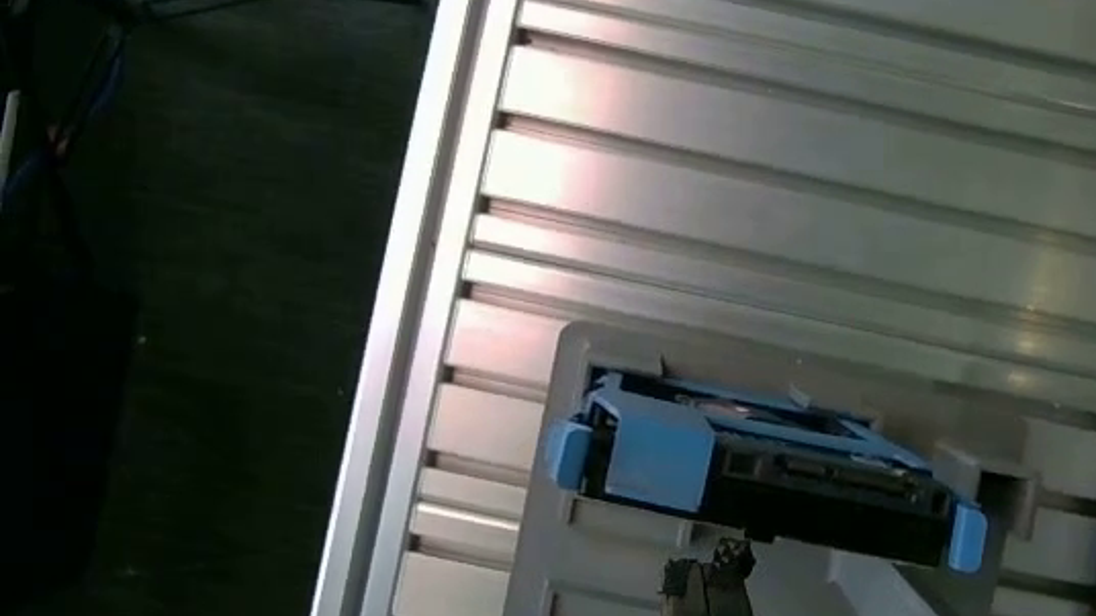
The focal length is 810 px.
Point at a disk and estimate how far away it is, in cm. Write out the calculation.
Pixel: (767, 467)
Edges: (559, 424), (982, 517)
Size in the image = √((982 - 559)² + (517 - 424)²) = 433 px
True size ≈ 11.3 cm
Distance from the camera = focal length × true size / size in the image = 810 × 11.3 / 433 = 21.1 cm
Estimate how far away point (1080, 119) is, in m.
0.373
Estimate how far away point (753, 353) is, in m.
0.371
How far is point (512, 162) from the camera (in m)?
0.373
